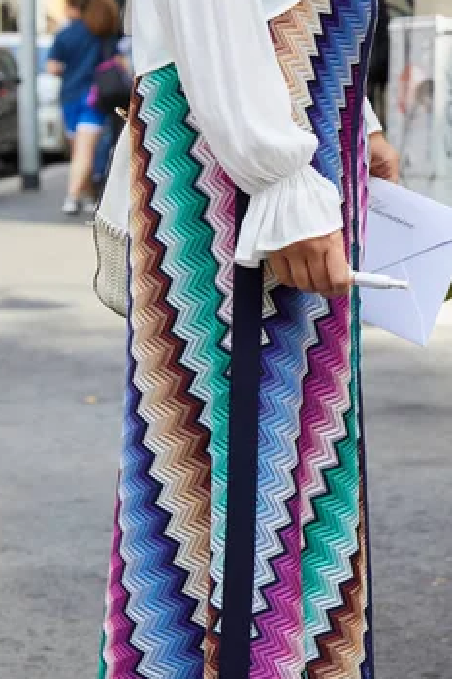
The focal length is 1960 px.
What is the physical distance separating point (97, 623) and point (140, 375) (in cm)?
187

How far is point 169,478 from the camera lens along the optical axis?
2.47 meters

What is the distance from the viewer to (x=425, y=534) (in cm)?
493

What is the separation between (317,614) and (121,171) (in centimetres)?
62

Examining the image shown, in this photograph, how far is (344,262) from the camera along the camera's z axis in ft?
7.56

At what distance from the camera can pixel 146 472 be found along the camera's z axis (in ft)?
8.12

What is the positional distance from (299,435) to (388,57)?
6.33 meters

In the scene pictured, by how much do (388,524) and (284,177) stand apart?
2865 mm

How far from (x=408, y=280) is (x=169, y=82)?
17.2 inches

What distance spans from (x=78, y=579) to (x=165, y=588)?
2159 mm

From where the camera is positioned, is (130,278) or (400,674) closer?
(130,278)

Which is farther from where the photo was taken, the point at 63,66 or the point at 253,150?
the point at 63,66

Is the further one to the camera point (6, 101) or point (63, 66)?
point (6, 101)

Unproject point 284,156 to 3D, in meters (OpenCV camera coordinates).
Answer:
(0.07, -0.21, 2.26)

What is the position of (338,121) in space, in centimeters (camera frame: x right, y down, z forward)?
(14, -27, 242)

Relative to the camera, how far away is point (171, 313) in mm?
2443

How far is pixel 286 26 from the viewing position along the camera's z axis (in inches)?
92.5

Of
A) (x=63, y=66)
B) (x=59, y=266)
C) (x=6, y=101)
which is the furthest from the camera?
(x=6, y=101)

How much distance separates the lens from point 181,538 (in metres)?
2.47

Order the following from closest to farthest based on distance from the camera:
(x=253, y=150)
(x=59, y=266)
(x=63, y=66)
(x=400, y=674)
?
(x=253, y=150) → (x=400, y=674) → (x=59, y=266) → (x=63, y=66)

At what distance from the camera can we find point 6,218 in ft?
47.8

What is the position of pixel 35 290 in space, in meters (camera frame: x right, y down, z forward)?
(-0.96, -0.25, 9.97)

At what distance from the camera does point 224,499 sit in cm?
239
